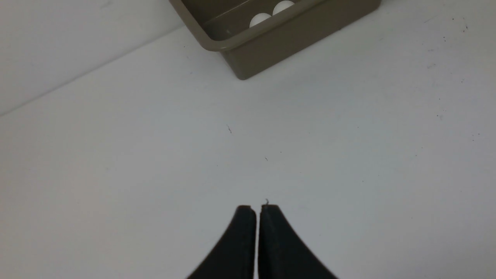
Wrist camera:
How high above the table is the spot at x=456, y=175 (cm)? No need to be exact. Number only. 0
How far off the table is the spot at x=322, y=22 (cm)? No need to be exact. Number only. 4
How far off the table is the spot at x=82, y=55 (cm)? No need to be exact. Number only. 3
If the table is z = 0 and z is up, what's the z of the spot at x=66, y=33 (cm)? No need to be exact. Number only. 7
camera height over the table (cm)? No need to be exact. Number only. 34
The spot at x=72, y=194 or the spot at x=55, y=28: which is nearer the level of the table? spot at x=72, y=194
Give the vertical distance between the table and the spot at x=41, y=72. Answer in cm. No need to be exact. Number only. 4
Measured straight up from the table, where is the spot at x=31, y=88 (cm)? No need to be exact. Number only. 2
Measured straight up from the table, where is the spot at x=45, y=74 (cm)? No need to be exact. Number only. 3
